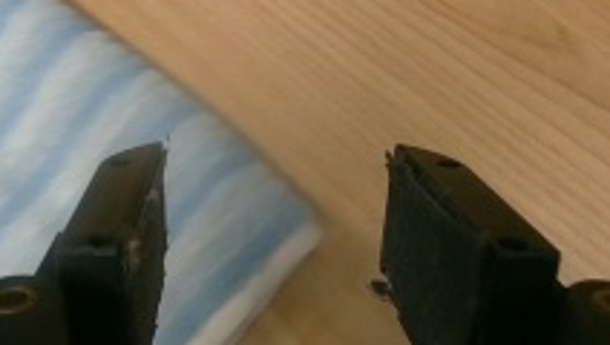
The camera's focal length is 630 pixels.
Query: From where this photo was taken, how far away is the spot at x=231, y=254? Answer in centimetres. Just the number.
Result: 16.4
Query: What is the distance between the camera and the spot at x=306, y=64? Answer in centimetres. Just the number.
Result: 17.8
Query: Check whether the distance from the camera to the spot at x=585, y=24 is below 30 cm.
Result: Yep.
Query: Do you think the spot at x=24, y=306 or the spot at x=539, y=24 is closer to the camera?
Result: spot at x=24, y=306
